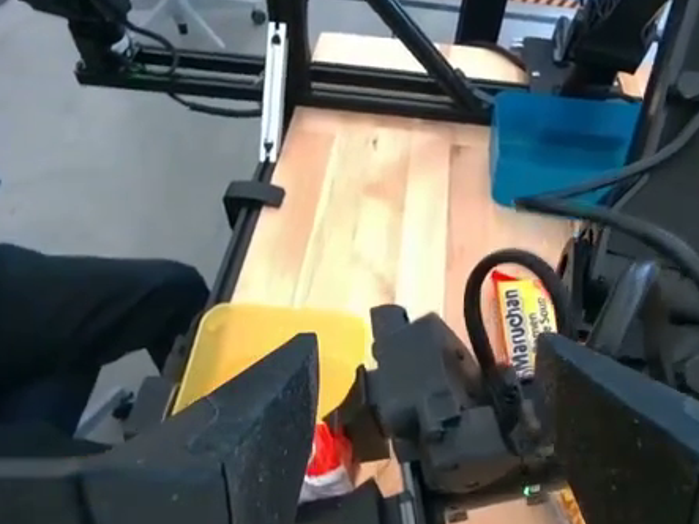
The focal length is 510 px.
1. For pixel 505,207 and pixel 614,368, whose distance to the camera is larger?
Pixel 505,207.
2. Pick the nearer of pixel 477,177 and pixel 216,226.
Pixel 477,177.
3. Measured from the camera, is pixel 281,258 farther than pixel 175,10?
No.
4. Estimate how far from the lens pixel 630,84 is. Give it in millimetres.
647 millimetres.
